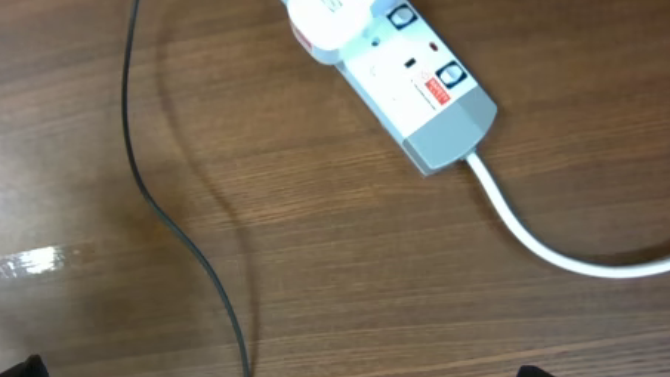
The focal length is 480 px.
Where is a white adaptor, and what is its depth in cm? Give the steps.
Pixel: (364, 33)
Opposite edges: (340, 71), (416, 12)
Span in the image = √((416 - 340)² + (71 - 12)²) = 96 px
Actual span ≈ 6.7 cm
Depth = focal length × actual span / span in the image = 480 × 6.7 / 96 = 33.5 cm
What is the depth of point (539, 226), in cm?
33.6
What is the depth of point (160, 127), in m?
0.372
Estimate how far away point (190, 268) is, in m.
0.359
